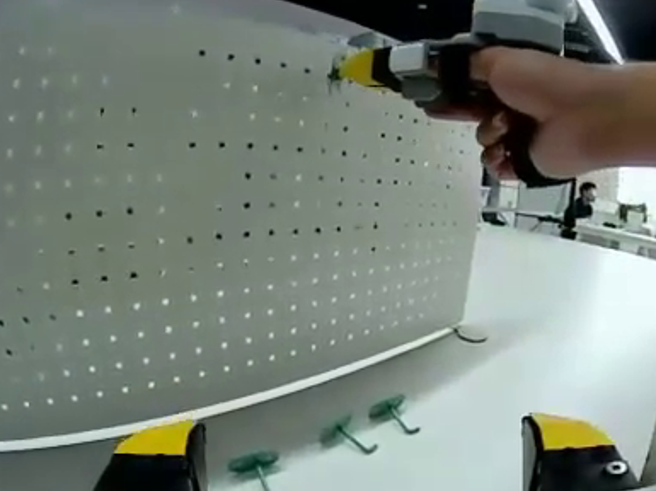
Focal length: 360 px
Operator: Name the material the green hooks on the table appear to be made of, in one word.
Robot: Plastic
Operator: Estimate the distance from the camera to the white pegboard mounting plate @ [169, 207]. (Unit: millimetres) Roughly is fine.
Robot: 272
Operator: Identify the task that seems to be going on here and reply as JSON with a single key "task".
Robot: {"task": "placing hooks on a pegboard"}
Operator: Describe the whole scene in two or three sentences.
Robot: A large, light-coloured board full of small holes stands on a white table, with three green hooks lying in front of it. At the upper right, a hand holds a device with a yellow tip up to the board, while two black-and-yellow gripper fingers show at the bottom edge. In the background, a person in dark clothing is near some other tables.
